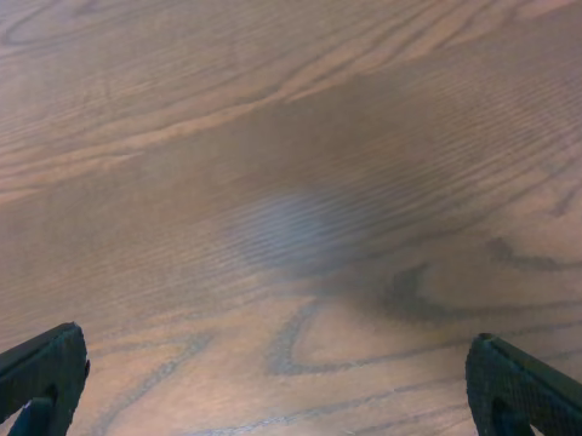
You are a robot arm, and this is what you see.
Quick one: depth of the point at 250,175? Round it. roughly 13 in
The point at 43,208: less than 8 in from camera? (yes/no) no
How long would a straight line from the point at 112,279 to the point at 43,208 be? Round it. roughly 4 in
